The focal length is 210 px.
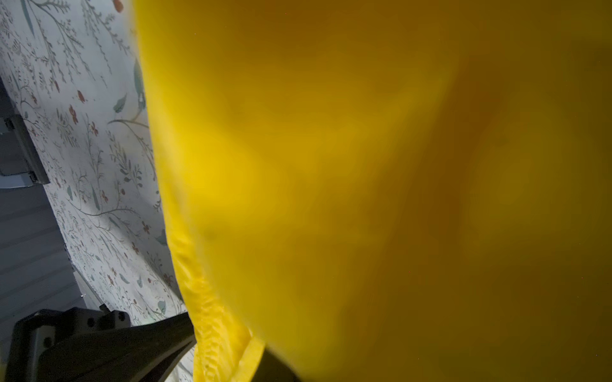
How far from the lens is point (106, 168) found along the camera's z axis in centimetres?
20.1

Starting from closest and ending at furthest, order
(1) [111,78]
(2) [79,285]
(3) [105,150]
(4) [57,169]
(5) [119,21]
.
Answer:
(5) [119,21] → (1) [111,78] → (3) [105,150] → (4) [57,169] → (2) [79,285]

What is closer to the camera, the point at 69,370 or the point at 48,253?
the point at 69,370

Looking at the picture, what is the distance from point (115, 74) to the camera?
0.463 feet

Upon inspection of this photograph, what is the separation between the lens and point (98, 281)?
1.303 ft

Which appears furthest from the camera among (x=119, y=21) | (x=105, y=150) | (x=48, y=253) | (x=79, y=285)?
(x=79, y=285)

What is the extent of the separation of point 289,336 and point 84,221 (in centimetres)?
39.4

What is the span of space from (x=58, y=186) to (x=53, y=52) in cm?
25.3

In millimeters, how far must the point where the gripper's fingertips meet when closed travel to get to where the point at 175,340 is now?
109

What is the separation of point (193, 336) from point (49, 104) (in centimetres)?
28.3

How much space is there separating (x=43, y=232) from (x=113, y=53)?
0.596 meters

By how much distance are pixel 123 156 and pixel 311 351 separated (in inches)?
7.51

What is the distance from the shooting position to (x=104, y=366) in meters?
0.129

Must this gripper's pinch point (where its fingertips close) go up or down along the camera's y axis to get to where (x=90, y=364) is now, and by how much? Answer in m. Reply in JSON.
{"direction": "down", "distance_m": 0.049}

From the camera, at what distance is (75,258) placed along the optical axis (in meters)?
0.455

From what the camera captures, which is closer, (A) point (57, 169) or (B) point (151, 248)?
(B) point (151, 248)

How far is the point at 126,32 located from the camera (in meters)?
0.121

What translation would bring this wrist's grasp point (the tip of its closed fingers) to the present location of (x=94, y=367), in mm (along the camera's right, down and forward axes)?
(-122, 51, 33)

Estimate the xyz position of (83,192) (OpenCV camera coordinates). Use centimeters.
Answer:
(-26.9, 0.7, 26.9)

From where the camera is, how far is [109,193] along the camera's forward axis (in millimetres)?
216

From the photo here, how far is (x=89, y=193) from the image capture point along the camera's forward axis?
25.5 centimetres

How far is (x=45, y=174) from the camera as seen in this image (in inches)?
14.12

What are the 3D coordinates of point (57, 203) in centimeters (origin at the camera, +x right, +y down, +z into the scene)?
(-43.5, 2.8, 38.8)

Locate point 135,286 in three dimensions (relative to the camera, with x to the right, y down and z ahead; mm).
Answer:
(-200, 115, 265)

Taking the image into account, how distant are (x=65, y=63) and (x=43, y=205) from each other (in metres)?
0.476

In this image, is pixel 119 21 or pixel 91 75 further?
pixel 91 75
